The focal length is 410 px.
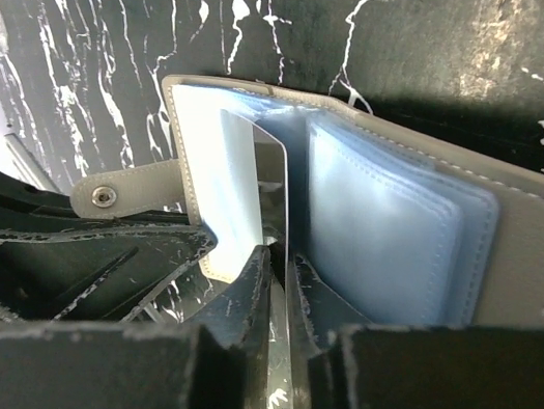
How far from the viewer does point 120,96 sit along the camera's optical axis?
231mm

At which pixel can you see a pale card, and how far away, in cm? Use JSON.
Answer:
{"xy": [274, 185], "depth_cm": 13.2}

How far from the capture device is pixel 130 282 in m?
0.18

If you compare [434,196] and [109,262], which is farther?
[109,262]

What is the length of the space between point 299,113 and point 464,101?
0.04 meters

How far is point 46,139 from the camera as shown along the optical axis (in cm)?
40.2

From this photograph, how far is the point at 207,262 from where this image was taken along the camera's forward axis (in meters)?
0.21

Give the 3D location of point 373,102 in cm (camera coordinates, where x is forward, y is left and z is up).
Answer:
(10.9, -2.7, 2.8)

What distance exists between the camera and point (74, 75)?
27.5 centimetres

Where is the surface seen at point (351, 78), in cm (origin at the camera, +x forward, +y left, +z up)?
(11.1, -2.2, 3.5)

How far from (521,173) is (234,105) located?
0.09 metres

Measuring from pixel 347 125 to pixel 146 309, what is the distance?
0.29 meters

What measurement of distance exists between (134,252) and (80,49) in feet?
0.48

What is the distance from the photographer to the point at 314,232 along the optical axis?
125 millimetres

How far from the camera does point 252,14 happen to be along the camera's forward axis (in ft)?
0.43

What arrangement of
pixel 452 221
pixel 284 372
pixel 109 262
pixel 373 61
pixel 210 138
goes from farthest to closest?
pixel 284 372 > pixel 109 262 > pixel 210 138 > pixel 373 61 > pixel 452 221

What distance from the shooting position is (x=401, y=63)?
0.10 meters

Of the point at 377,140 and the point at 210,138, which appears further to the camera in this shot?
the point at 210,138
